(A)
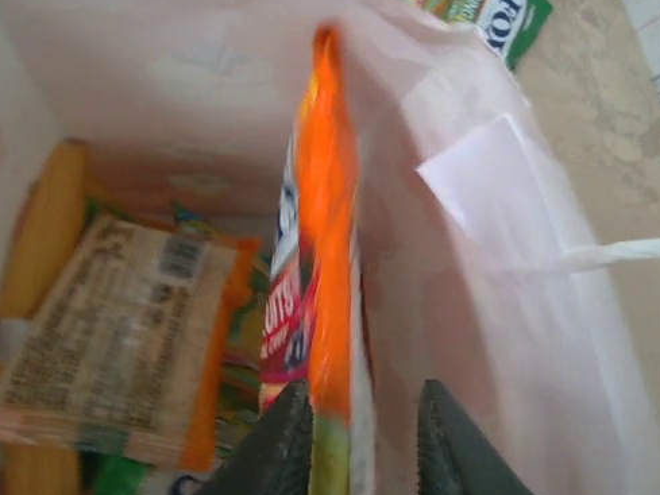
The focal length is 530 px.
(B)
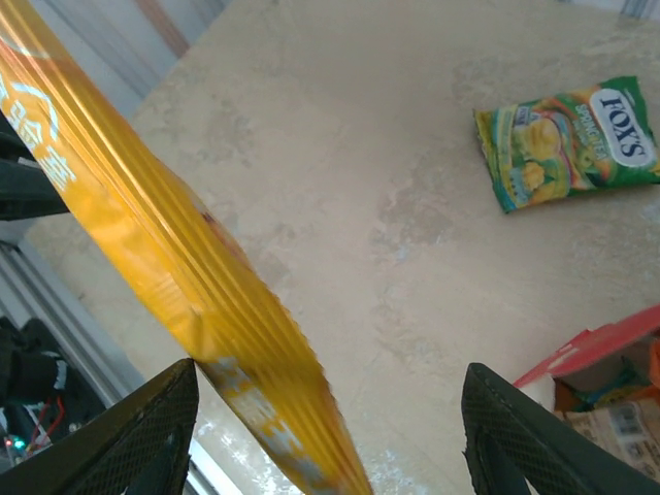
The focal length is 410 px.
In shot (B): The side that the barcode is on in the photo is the right.
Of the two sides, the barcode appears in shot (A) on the left.
